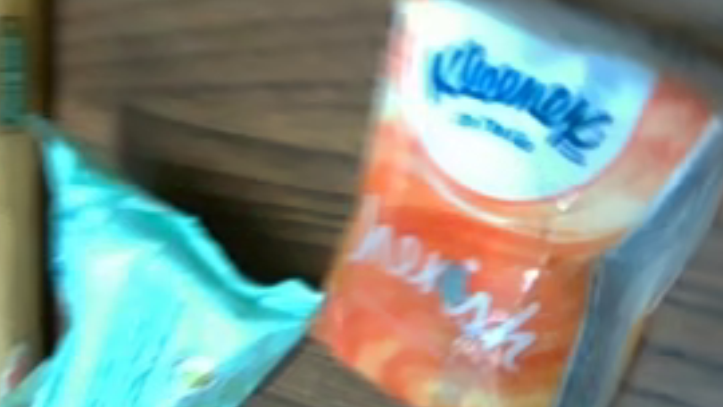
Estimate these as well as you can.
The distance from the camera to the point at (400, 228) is 5.9 in.
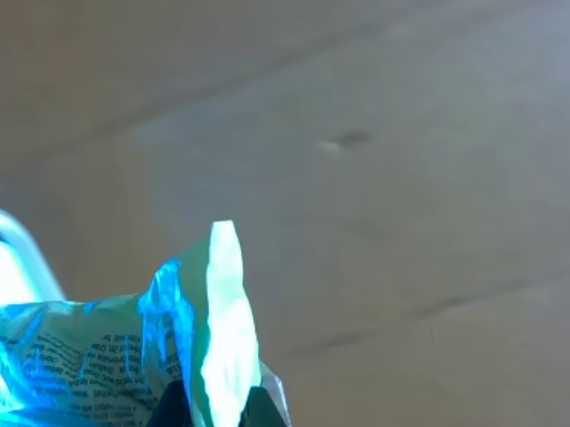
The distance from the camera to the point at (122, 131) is 10.0 in.
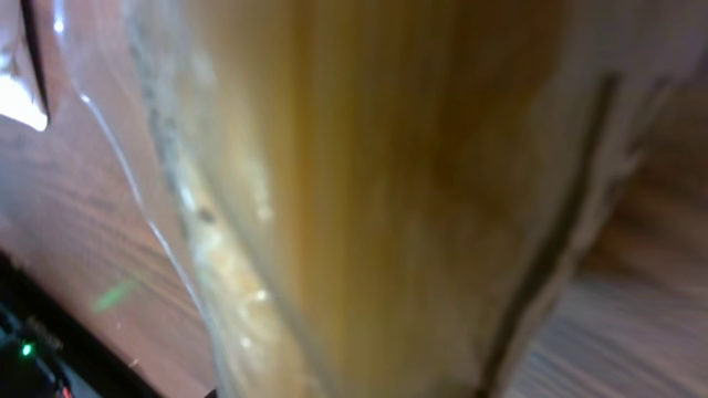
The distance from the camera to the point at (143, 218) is 7.1 in.
